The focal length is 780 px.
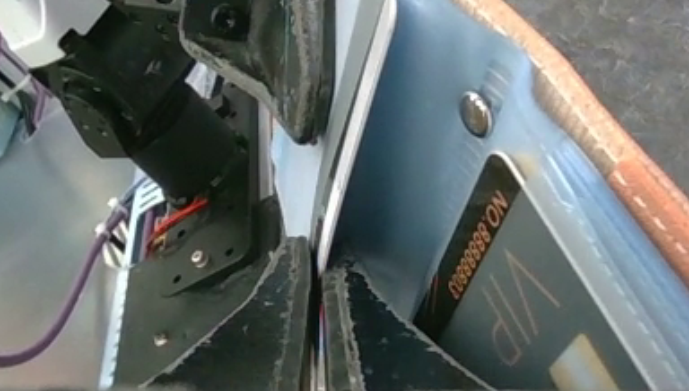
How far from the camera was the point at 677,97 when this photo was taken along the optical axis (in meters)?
0.367

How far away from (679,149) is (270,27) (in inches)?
9.60

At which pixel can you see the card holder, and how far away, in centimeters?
(409, 171), 11.9 centimeters

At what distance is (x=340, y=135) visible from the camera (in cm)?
12.9

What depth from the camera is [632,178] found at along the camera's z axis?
81 millimetres

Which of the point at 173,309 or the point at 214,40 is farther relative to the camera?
the point at 173,309

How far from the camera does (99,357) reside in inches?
19.06

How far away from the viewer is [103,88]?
1.416 ft

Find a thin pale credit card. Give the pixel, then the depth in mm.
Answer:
[361,72], 119 mm

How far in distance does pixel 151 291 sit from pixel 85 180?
0.208m

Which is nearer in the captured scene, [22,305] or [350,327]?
[350,327]

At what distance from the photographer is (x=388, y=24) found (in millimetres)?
106

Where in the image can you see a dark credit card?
(521, 305)

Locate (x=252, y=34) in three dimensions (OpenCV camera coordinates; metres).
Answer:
(-0.023, -0.039, 0.188)

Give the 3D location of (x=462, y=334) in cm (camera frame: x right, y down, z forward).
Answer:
(1.8, 2.1, 12.0)

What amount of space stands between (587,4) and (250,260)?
0.246 meters

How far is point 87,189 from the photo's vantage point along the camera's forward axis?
2.110 ft

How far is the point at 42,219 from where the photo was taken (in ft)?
2.142

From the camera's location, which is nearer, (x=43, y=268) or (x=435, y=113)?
(x=435, y=113)

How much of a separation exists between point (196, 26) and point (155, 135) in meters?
0.297
